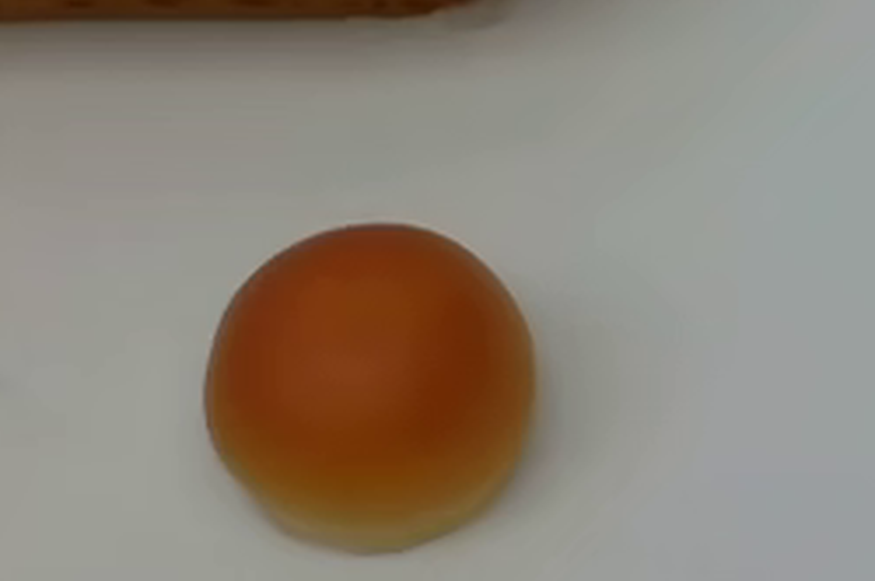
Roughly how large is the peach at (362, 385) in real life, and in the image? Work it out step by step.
Actual span ≈ 6.5 cm
Edges: (207, 368), (534, 404)
Span in pixels = √((534 − 207)² + (404 − 368)²) = 329 px
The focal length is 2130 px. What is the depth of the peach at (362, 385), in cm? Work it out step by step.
Depth = focal length × actual span / span in pixels = 2130 × 6.5 / 329 = 42.1 cm
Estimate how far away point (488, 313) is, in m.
0.43
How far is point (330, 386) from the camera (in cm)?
41.2
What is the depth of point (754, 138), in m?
0.52
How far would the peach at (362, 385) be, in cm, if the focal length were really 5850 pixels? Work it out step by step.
Depth = focal length × actual span / span in pixels = 5850 × 6.5 / 329 = 115.6 cm
